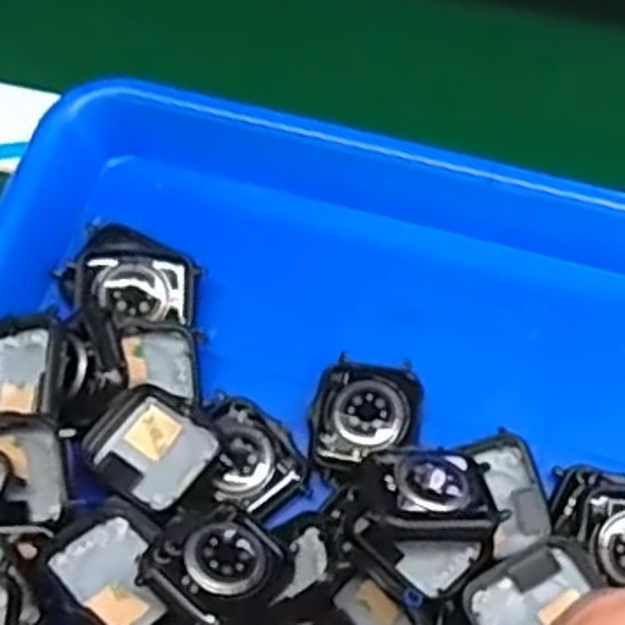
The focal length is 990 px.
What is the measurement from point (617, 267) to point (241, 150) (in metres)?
0.15

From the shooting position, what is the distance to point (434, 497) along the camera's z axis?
1.022 ft

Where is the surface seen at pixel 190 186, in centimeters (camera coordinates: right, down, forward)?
(-4.6, -4.7, 39.8)

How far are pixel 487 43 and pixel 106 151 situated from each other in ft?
1.24

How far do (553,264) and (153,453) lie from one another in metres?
0.16

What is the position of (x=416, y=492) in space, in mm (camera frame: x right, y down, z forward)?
(34, 58, 313)

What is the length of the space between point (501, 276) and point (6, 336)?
18.0cm

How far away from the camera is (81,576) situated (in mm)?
307

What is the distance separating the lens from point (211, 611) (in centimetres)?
29.7

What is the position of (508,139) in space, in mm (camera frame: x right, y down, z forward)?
(143, -124, 730)

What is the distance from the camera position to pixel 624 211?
36.6cm

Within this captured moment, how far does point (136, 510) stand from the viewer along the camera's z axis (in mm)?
326

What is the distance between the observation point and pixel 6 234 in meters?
0.37

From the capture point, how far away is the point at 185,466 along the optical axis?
336mm

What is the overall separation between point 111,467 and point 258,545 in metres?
0.06

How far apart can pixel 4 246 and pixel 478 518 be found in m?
0.20

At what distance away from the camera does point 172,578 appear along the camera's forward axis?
299mm

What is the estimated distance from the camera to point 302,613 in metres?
0.30
